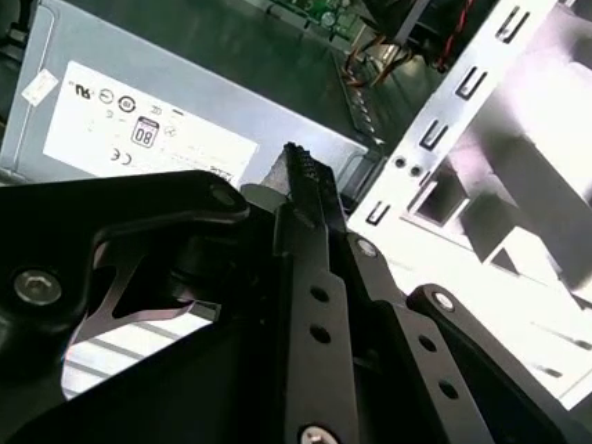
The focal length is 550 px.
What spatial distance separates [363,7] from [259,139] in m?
0.135

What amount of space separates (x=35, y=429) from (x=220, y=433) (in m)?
0.023

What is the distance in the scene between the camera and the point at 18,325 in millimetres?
68

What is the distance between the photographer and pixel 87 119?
0.687ft

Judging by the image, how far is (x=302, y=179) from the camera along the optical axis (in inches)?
5.80

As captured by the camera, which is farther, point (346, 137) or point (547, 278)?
point (547, 278)

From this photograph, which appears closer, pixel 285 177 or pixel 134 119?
pixel 285 177

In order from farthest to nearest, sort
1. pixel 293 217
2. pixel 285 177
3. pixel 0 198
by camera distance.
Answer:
1. pixel 285 177
2. pixel 293 217
3. pixel 0 198

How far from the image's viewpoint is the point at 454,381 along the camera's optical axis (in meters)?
0.090

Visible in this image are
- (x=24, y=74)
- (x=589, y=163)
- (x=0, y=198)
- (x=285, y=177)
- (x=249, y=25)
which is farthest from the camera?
(x=589, y=163)

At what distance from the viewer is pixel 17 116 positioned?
20.8 cm

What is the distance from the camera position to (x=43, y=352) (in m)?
0.072

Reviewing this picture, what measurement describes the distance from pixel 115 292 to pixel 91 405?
36 mm

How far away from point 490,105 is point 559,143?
0.193 ft

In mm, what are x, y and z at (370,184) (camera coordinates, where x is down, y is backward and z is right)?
(-15, -218, 29)

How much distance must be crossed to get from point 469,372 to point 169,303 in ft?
0.198

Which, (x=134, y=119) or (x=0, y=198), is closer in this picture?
(x=0, y=198)

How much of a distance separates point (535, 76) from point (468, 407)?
0.331 m

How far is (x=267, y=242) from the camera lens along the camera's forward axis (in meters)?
0.120

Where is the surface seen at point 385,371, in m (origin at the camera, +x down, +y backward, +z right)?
(0.026, -0.095, 0.015)

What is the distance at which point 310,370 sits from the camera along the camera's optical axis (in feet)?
0.252

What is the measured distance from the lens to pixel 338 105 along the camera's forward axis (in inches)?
9.67

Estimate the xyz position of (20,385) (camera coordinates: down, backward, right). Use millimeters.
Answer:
(22, -72, -38)
